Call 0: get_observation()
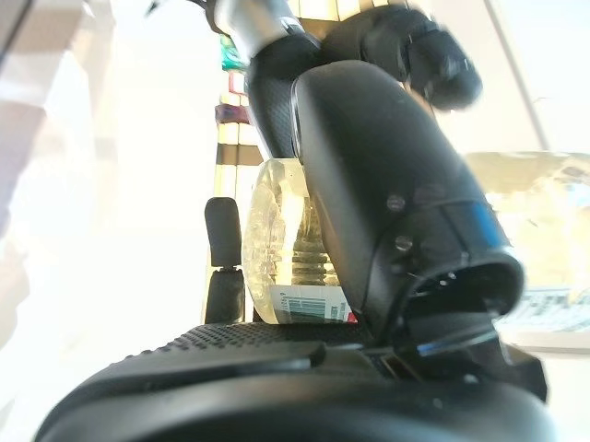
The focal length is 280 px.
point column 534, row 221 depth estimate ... 0.085m
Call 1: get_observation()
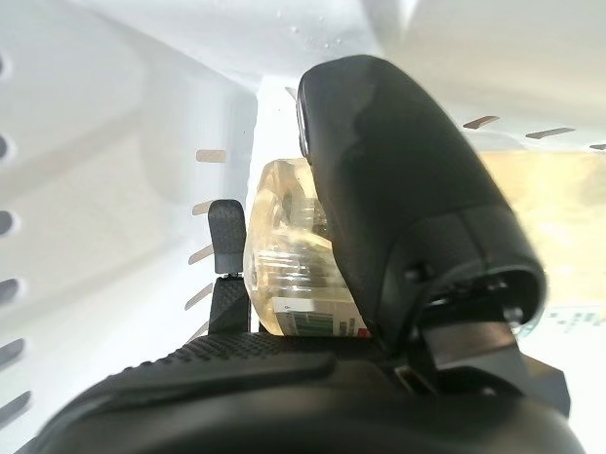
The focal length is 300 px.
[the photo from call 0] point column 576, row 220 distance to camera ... 0.084m
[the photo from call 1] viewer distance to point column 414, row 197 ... 0.052m
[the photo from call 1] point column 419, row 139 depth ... 0.057m
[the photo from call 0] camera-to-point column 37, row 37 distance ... 0.180m
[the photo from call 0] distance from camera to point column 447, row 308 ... 0.052m
